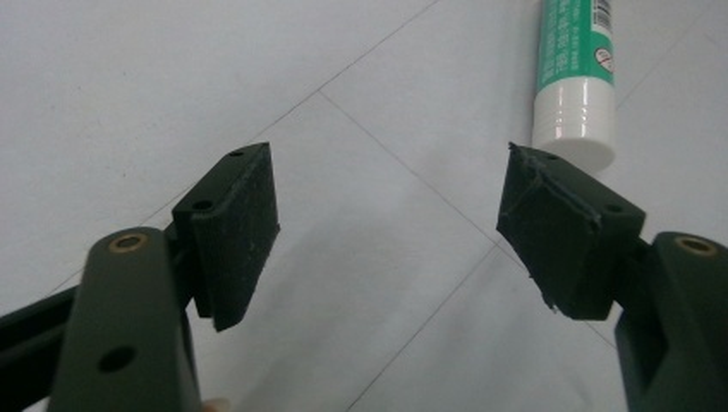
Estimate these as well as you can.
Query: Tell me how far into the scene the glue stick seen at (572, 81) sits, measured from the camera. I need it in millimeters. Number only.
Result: 128
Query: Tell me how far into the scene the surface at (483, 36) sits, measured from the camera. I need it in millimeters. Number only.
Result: 166
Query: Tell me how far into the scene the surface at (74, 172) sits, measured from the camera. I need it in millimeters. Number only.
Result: 139
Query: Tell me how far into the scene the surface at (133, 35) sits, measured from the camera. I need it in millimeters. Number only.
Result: 165
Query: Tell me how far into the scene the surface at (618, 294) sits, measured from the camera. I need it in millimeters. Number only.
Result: 76
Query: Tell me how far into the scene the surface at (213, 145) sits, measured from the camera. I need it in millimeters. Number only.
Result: 144
